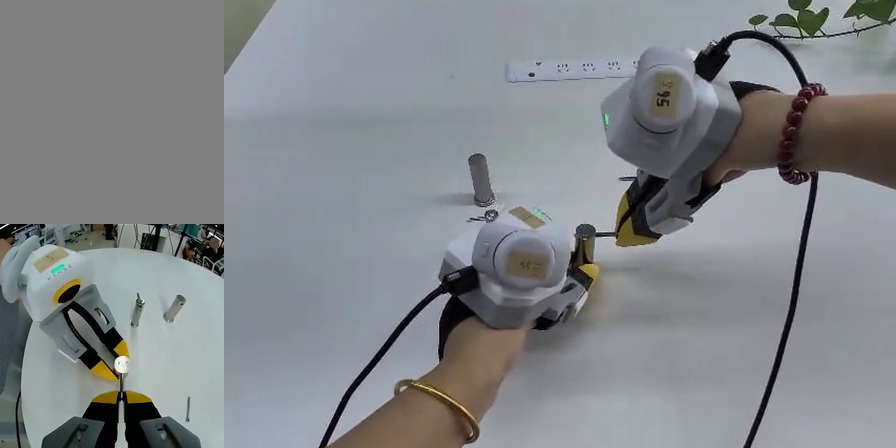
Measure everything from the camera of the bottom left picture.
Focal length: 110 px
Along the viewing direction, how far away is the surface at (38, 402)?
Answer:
Maybe 14.7 cm.
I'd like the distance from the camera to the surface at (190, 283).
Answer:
Roughly 28.5 cm from the viewpoint.
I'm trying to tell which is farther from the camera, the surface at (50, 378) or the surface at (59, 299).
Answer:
The surface at (50, 378), by depth.
